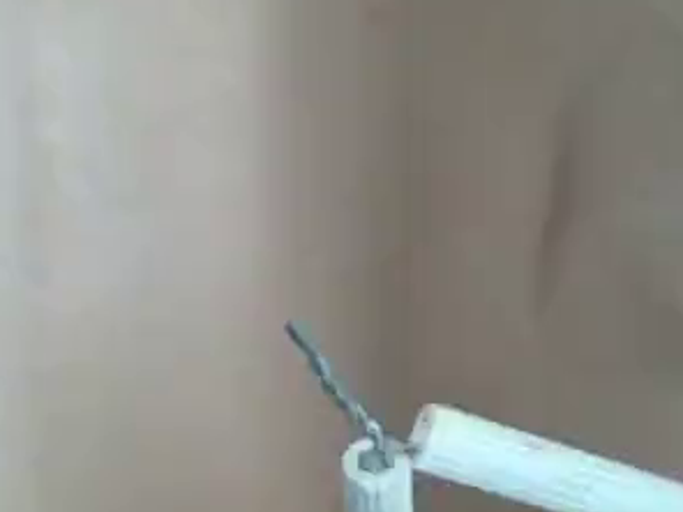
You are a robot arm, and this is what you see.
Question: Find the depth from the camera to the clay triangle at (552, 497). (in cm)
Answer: Depth: 14.0 centimeters.

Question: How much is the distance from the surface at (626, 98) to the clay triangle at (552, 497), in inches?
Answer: roughly 8.9 inches

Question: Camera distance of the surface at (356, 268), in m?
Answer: It's about 0.352 meters away.

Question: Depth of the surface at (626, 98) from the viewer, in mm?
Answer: Looks like 329 millimeters.

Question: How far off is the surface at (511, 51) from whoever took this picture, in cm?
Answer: About 32.3 centimeters from the camera.

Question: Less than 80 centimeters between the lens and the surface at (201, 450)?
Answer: yes

